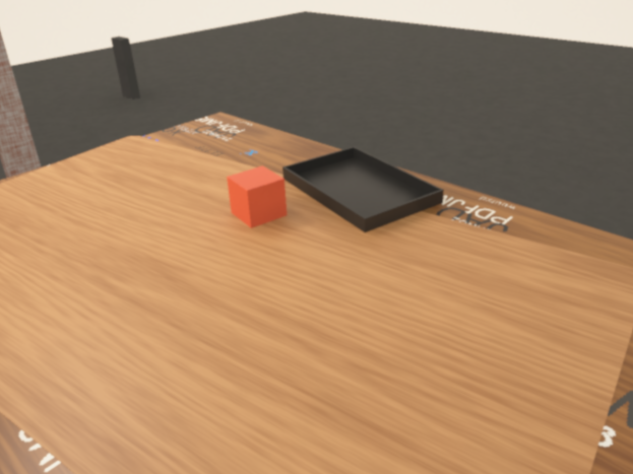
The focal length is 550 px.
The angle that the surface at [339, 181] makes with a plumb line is 90 degrees.
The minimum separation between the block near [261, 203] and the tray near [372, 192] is 1.4 inches.
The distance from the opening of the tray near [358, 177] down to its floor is 0.4 inches.
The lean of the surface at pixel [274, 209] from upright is 0 degrees.
